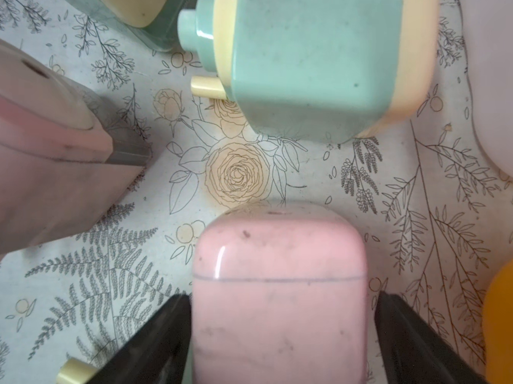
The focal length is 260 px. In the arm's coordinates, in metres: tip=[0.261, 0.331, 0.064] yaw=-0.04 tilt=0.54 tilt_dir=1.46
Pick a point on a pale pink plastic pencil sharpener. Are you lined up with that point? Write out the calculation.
Pale pink plastic pencil sharpener: at (279, 258)
Where the gripper would land: (283, 312)
Gap right in the picture ≈ -0.003 m
Gap up in the picture ≈ 0.025 m
Picture right, in the arm's axes = (cos(yaw), sin(yaw)) = (cos(-0.04), sin(-0.04)) = (0.999, -0.040)
Picture up, in the arm's axes = (-sin(yaw), cos(yaw)) = (0.040, 0.999)
Move = gap right · picture right + gap up · picture up = -0.003 · (0.999, -0.040) + 0.025 · (0.040, 0.999) = (-0.002, 0.025) m
Goal = tip + move = (0.261, 0.331) + (-0.002, 0.025) = (0.259, 0.356) m
Distance to move = √((-0.002)² + 0.025²) = 0.025 m
Lined up (within 0.02 m)? 0.025 ≥ 0.02, so no
